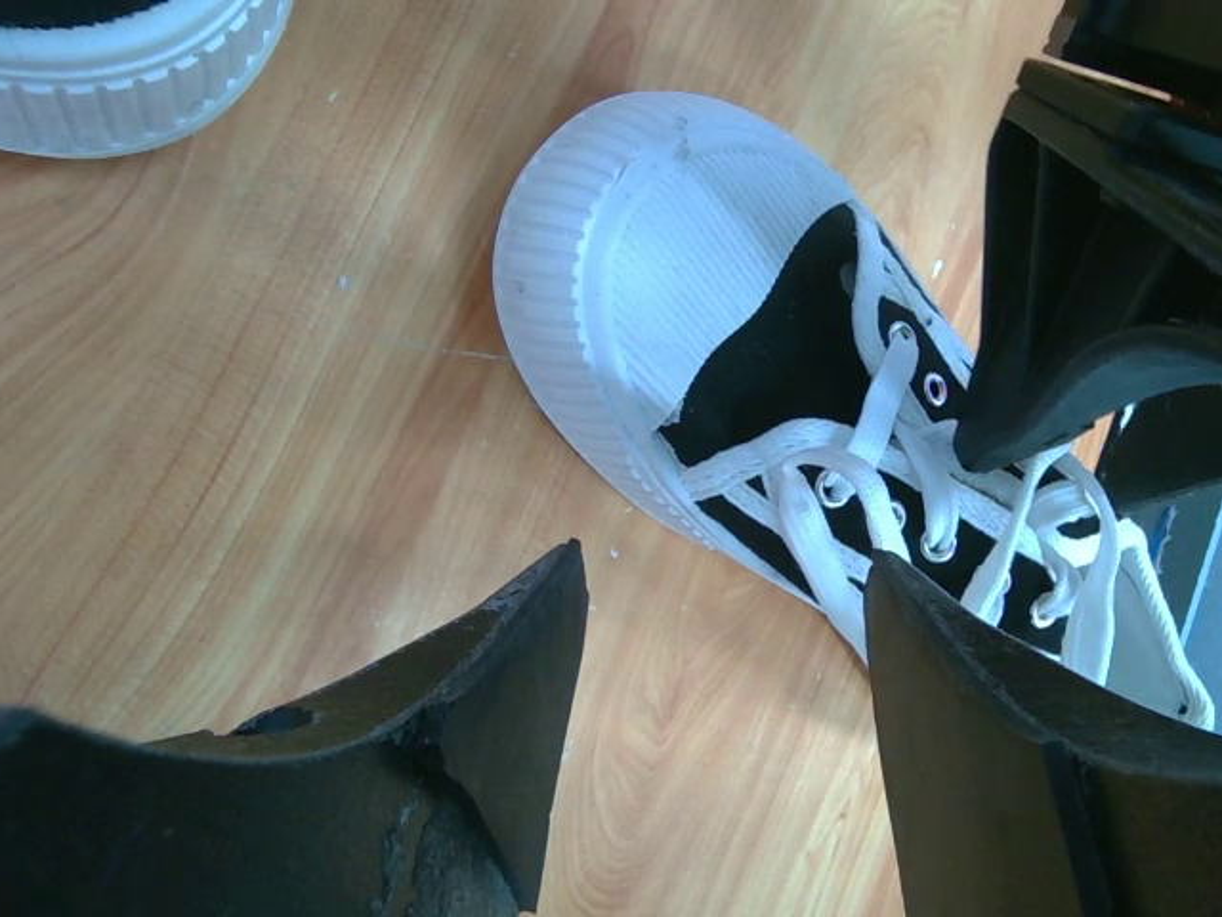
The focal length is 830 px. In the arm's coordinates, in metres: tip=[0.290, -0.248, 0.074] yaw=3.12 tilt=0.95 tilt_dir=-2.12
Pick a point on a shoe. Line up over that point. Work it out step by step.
Shoe: pixel (737, 348)
Where the gripper would land: (567, 510)
Gap right in the picture ≈ 0.021 m
Gap up in the picture ≈ 0.039 m
Picture right, in the arm's axes = (cos(yaw), sin(yaw)) = (cos(3.12), sin(3.12)) = (-1.000, 0.022)
Picture up, in the arm's axes = (-sin(yaw), cos(yaw)) = (-0.022, -1.000)
Move = gap right × picture right + gap up × picture up = 0.021 × (-1.000, 0.022) + 0.039 × (-0.022, -1.000) = (-0.022, -0.039) m
New position = tip + move = (0.290, -0.248) + (-0.022, -0.039) = (0.268, -0.287) m
Length of the move = √((-0.022)² + (-0.039)²) = 0.045 m
Lined up before moving (within 0.02 m)? 0.045 ≥ 0.02, so no
